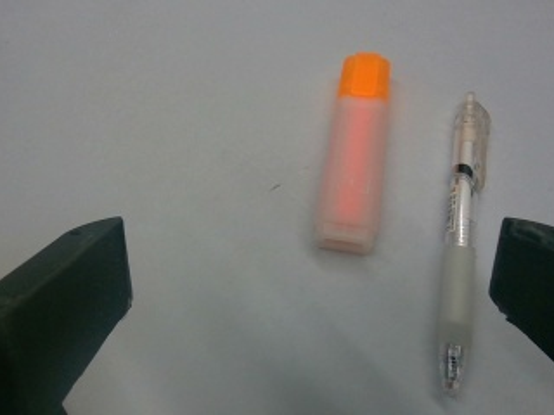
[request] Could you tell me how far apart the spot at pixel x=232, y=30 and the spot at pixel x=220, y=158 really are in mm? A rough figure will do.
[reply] 114mm
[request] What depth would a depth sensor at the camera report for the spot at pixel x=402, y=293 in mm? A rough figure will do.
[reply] 147mm
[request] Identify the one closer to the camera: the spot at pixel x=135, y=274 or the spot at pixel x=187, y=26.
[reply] The spot at pixel x=135, y=274
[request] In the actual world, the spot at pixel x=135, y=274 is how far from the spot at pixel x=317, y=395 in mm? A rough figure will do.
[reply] 87mm
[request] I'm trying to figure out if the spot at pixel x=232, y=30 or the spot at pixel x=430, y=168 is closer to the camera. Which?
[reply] The spot at pixel x=430, y=168
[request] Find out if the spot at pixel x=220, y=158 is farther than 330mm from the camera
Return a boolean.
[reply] False
